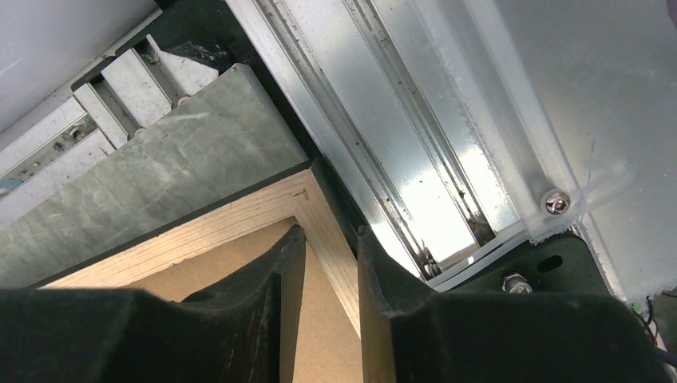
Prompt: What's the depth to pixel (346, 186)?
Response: 15.7 centimeters

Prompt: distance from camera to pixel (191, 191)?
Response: 16.1 centimeters

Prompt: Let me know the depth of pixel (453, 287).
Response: 16.3 centimeters

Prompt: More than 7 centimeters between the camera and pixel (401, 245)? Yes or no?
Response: Yes

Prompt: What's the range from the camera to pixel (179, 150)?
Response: 15.6 centimeters

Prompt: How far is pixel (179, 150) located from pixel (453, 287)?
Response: 14.2 centimeters

